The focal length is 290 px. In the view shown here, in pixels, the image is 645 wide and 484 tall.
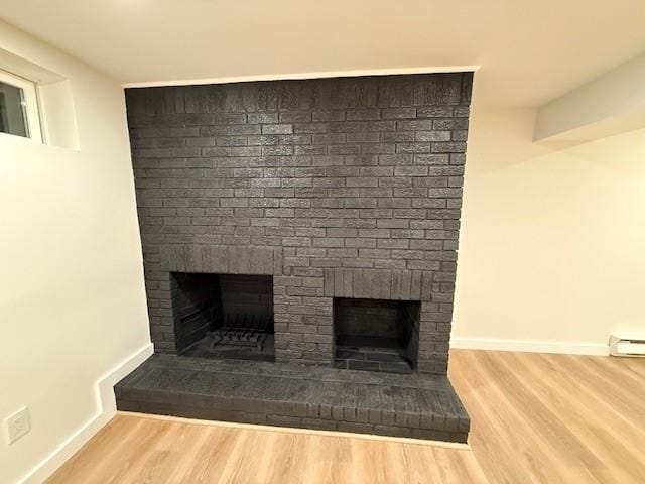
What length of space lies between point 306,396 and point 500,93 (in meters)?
2.46

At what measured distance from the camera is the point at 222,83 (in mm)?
1860

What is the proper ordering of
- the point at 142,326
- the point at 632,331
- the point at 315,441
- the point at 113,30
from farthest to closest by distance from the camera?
1. the point at 632,331
2. the point at 142,326
3. the point at 315,441
4. the point at 113,30

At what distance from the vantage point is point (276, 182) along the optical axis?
1921 mm

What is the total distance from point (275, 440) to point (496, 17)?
7.75ft

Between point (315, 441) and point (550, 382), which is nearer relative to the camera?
point (315, 441)

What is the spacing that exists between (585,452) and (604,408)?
0.54m

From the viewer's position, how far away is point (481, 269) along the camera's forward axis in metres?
2.59

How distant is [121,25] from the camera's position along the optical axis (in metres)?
1.26

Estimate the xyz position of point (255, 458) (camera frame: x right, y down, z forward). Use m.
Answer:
(-0.36, 1.16, 1.54)

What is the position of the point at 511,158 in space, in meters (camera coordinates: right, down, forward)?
(1.59, -0.70, 2.41)

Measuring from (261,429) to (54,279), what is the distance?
4.61 ft

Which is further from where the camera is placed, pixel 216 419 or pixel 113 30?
pixel 216 419

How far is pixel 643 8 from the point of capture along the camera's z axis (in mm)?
1115

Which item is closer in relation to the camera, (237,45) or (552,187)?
(237,45)

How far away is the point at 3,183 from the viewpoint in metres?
1.25

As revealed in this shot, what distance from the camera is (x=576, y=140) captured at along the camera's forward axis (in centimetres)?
231

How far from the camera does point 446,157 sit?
1765 mm

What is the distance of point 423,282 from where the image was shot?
190cm

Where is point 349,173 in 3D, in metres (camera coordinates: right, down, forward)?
(0.17, -0.44, 1.85)

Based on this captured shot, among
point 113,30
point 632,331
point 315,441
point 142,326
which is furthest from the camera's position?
point 632,331

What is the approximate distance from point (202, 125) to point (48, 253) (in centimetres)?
112

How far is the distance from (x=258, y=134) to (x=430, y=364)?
1.96 m
